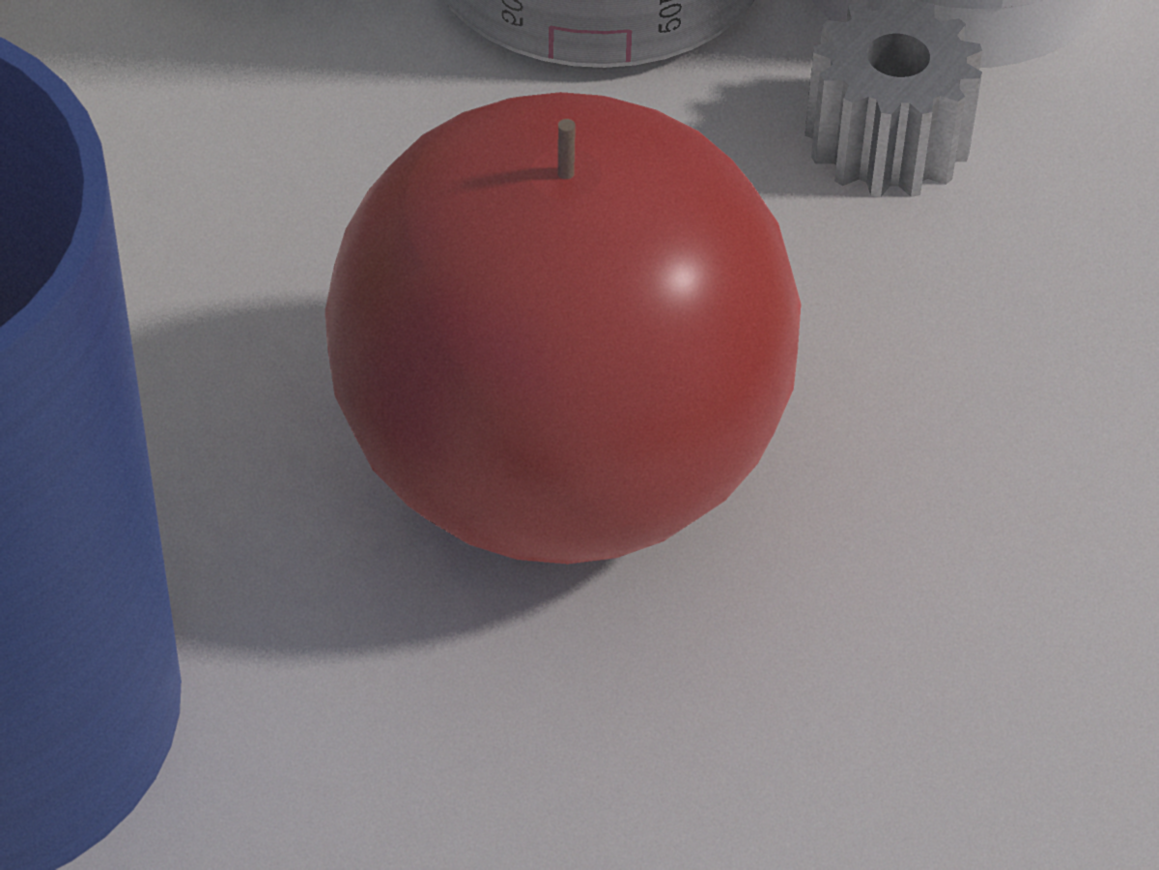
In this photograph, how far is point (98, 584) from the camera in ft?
1.399

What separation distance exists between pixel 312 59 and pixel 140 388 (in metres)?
0.085

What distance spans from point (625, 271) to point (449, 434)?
0.118 feet

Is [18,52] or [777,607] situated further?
[777,607]

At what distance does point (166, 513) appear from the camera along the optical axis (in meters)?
0.506

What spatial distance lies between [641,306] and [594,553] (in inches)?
1.77

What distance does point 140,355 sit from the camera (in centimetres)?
52.8

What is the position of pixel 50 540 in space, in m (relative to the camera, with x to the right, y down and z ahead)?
(-0.071, 0.014, 0.410)

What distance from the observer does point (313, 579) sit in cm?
49.8

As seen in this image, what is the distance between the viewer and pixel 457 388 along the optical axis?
45.5 centimetres

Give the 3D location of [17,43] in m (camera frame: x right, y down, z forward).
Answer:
(-0.105, -0.074, 0.577)

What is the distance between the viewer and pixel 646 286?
1.488ft

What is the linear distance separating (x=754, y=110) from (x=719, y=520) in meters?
0.097

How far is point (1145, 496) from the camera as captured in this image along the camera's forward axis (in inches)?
20.14

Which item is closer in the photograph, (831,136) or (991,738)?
(991,738)

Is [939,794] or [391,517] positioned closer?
[939,794]

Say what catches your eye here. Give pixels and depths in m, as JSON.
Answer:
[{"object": "gear", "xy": [892, 97], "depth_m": 0.541}]

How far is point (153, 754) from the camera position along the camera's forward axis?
18.44 inches
